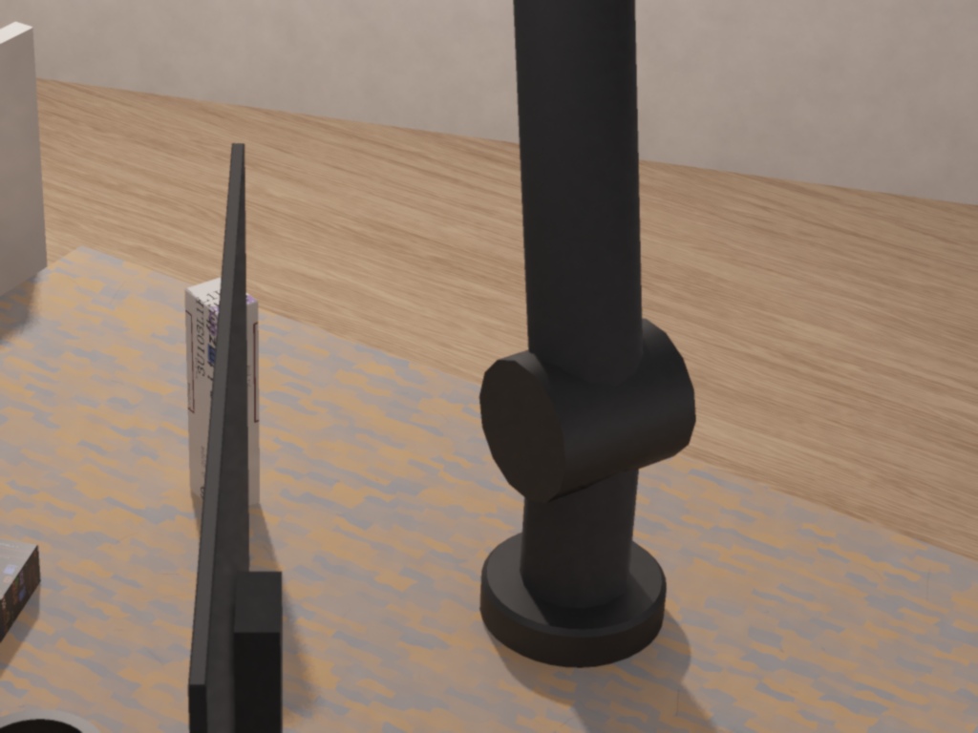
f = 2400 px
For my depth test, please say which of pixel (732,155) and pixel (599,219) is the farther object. pixel (732,155)
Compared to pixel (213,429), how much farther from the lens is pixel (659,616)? 1.8 ft
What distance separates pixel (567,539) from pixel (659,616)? 0.3 ft
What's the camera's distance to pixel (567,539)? 5.5 ft
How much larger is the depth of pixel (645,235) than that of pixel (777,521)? 6.2 ft
